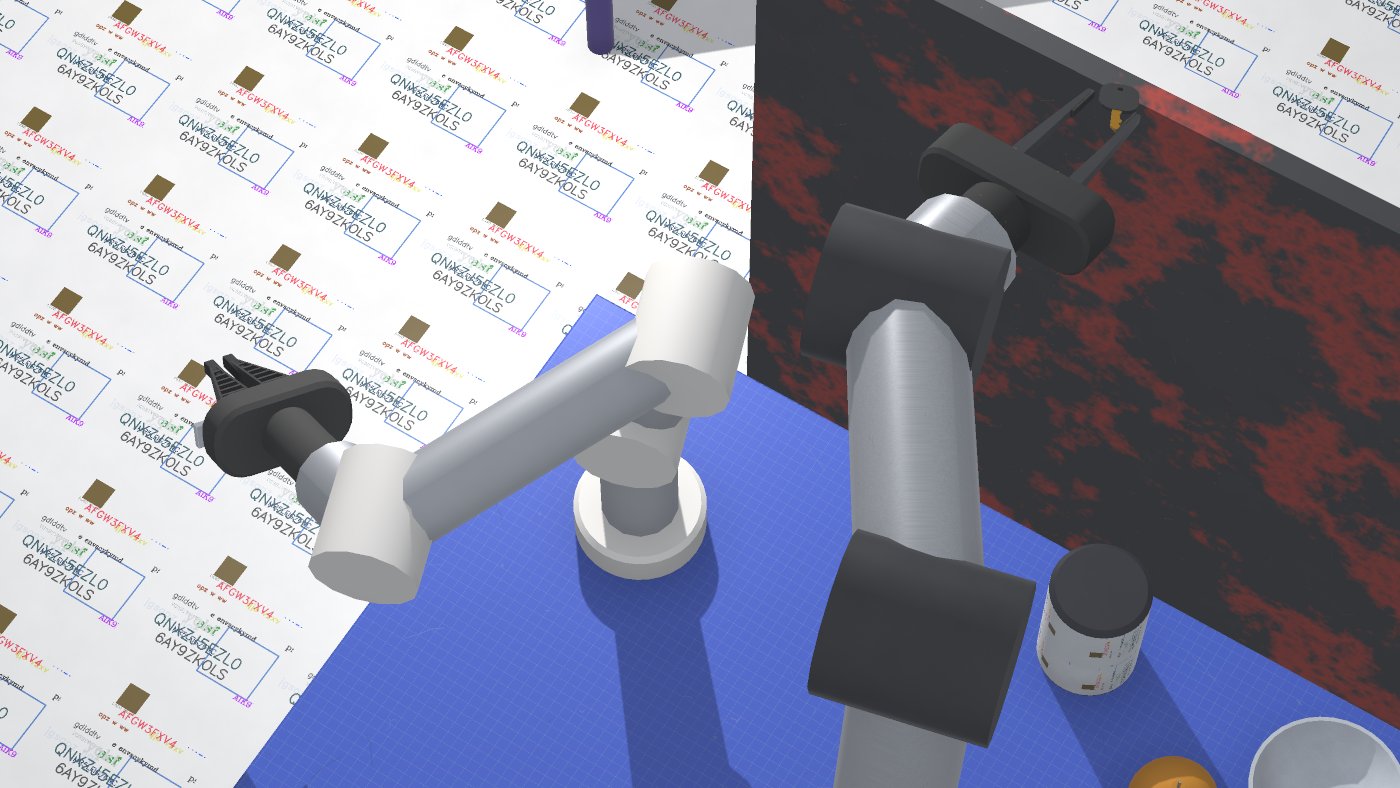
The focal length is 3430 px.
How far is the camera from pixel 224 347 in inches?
133.82

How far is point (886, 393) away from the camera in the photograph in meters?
2.087

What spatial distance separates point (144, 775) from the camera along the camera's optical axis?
3.182 metres

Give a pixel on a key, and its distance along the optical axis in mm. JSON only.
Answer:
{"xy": [1118, 101], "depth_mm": 2332}

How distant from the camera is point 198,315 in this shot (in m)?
3.417

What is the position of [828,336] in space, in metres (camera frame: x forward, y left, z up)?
(2.151, -0.081, 0.036)

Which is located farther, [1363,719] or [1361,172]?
[1361,172]

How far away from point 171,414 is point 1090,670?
121.4 centimetres

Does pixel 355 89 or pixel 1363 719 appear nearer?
pixel 1363 719

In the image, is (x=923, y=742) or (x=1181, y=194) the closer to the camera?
(x=923, y=742)

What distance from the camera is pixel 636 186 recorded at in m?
3.489

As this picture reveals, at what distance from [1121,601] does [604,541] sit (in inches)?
15.18

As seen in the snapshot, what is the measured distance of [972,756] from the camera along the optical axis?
248.8cm

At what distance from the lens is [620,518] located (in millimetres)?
2516

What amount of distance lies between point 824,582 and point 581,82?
111.8cm

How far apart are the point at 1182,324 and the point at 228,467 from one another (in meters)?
0.797

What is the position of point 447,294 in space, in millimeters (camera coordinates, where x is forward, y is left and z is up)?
(3428, 252, 99)

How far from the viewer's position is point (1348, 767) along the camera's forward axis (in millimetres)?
2478
